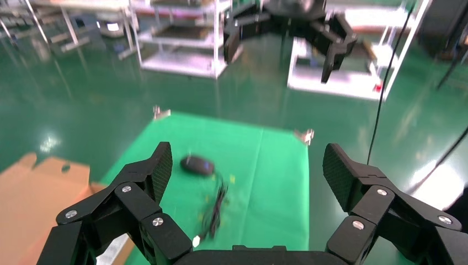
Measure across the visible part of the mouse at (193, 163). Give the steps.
Real size ≈ 9.5 cm
Opposite edges: (181, 161), (214, 169)
Apparent size = √((214 − 181)² + (169 − 161)²) = 34 px
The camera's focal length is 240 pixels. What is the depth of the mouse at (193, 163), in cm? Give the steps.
Depth = focal length × real size ÷ apparent size = 240 × 9.5 ÷ 34 = 67.1 cm
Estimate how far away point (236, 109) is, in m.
2.28
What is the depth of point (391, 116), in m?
2.15
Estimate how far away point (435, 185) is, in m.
1.53
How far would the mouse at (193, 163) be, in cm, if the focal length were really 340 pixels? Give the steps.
Depth = focal length × real size ÷ apparent size = 340 × 9.5 ÷ 34 = 95.0 cm
